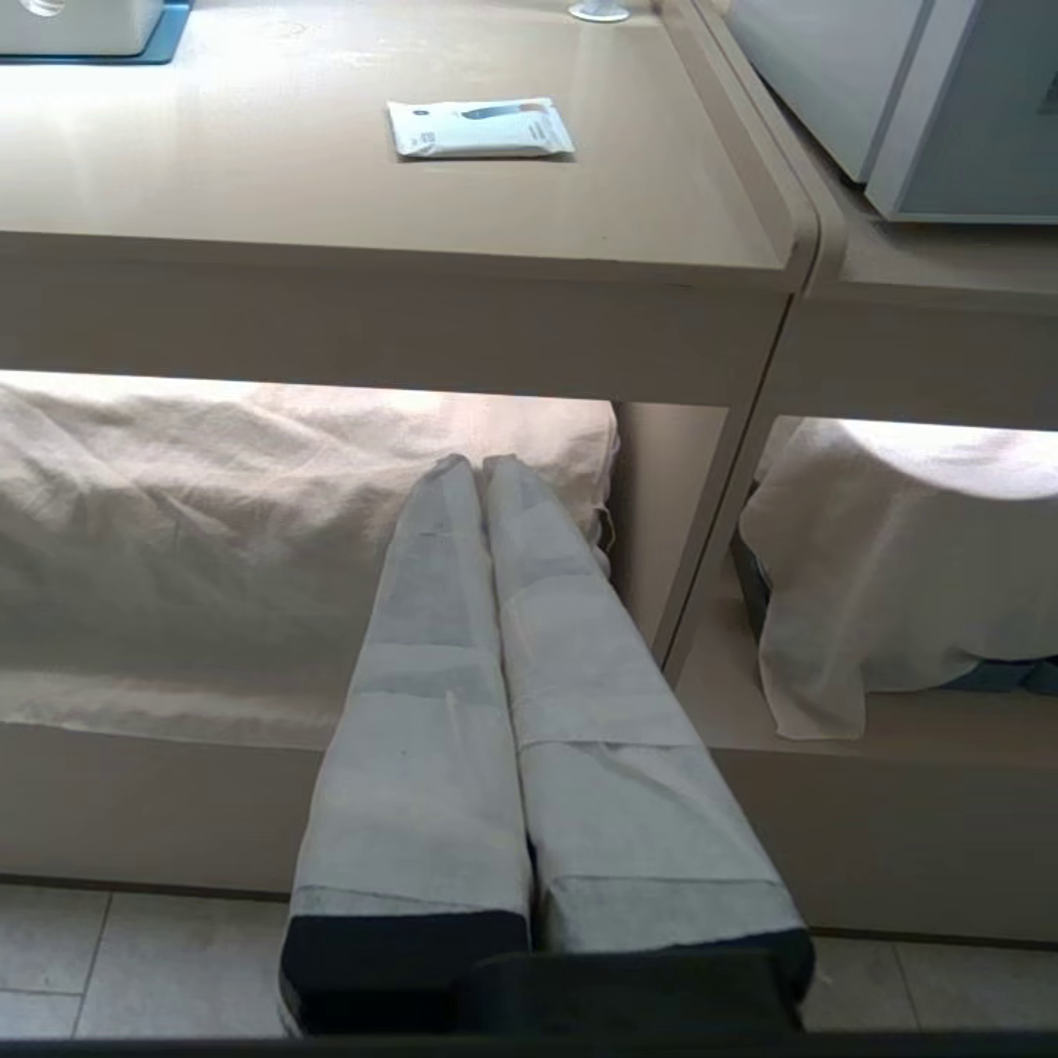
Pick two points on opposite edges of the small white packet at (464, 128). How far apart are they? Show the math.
True size ≈ 12.0 cm
Opposite edges: (393, 131), (562, 126)
Size in the image = √((562 − 393)² + (131 − 126)²) = 169 px
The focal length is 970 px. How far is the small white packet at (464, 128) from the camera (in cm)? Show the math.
Depth = focal length × true size ÷ size in the image = 970 × 12.0 ÷ 169 = 68.9 cm
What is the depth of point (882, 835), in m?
1.001
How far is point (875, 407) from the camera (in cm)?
62.5
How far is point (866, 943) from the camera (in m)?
1.179
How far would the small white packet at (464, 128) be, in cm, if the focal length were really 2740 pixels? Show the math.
Depth = focal length × true size ÷ size in the image = 2740 × 12.0 ÷ 169 = 194.6 cm
